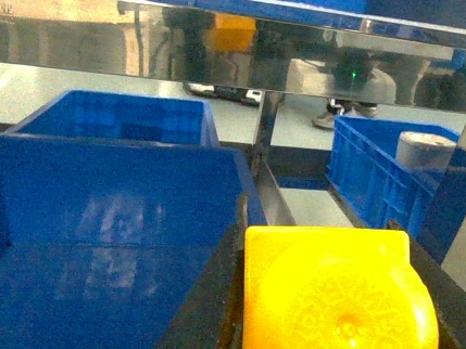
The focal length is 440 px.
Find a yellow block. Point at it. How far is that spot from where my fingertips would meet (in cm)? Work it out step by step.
Where the fingertips would meet: at (309, 241), depth ≈ 10.0 cm
Yellow block: at (340, 312), depth ≈ 6.6 cm
Forward = object depth - fingertip depth = 6.6 - 10.0 = -3.4 cm
Right of the fingertips ≈ 0.2 cm
Down from the fingertips ≈ 0.3 cm
Straight-line distance = √(forward² + right² + down²) = √((-3.4)² + 0.2² + 0.3²) = 3.4 cm
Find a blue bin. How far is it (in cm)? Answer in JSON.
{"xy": [62, 251], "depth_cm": 63.5}
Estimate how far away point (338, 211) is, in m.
1.122
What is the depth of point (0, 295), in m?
0.546
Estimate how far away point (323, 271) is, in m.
0.069
